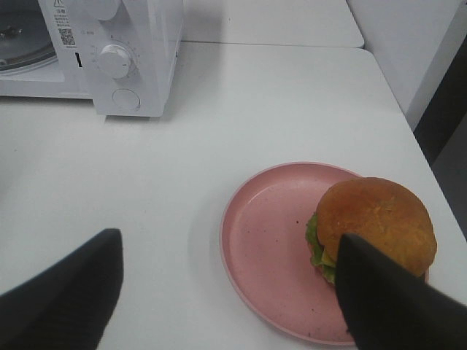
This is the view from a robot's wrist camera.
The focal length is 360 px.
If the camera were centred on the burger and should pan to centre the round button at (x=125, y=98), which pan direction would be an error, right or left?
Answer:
Right.
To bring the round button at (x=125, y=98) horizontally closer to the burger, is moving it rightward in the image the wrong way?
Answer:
No.
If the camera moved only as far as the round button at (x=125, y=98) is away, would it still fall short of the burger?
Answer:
No.
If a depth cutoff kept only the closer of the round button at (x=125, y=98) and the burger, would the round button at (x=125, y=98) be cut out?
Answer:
Yes.
